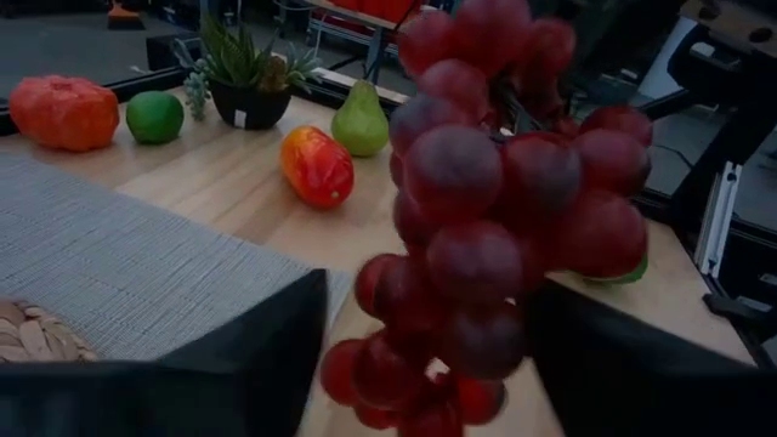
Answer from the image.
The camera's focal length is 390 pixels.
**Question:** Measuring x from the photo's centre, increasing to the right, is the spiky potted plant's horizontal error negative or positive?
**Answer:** Negative.

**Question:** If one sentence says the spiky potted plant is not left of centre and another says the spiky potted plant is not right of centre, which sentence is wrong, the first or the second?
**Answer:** The first.

